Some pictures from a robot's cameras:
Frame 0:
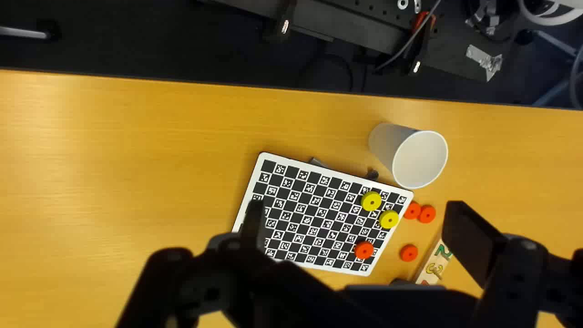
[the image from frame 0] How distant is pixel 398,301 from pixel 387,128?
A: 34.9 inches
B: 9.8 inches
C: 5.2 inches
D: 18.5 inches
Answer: D
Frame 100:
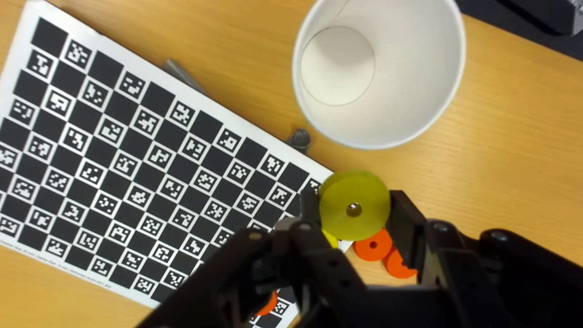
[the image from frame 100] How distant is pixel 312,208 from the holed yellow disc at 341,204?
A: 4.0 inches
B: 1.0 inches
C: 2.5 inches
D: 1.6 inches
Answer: B
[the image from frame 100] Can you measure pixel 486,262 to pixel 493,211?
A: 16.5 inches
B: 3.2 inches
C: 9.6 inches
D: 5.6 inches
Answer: C
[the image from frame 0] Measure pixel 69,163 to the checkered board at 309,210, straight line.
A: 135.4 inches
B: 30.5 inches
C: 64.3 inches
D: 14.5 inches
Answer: D
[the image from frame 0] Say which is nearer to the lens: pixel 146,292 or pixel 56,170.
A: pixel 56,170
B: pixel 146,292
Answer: B
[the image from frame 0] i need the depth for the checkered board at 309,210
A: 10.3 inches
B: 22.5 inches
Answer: B
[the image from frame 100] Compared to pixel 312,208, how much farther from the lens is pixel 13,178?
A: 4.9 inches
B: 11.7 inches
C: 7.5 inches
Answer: A
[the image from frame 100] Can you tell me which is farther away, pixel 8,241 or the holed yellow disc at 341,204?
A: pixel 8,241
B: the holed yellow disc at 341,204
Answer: A
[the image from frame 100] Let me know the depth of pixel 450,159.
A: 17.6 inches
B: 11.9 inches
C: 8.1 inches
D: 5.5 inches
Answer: B
